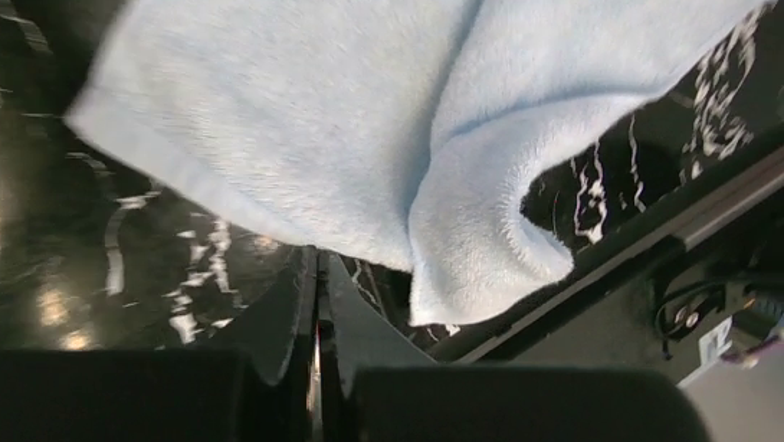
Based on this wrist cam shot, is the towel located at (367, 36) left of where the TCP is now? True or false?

False.

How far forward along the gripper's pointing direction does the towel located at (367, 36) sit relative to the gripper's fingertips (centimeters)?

About 12 centimeters, forward only.

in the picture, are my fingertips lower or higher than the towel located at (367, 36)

In the picture, the fingertips appear lower than the towel located at (367, 36).

